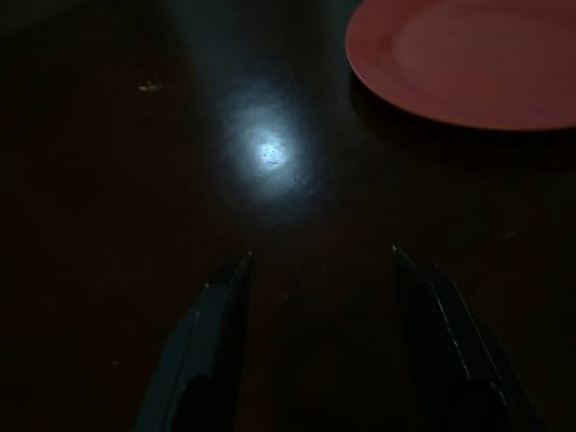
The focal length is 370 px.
### How far does the point at (x=318, y=126) lie from the point of view of this shot in centimeters? No need to be exact.
21 cm.

### Is the point at (x=427, y=81) nearer the camera than the point at (x=270, y=251) is? Return a boolean.
False

### So how far away from us is the point at (x=263, y=27) in this picture in centimeters? No need to be exact.
30 cm.

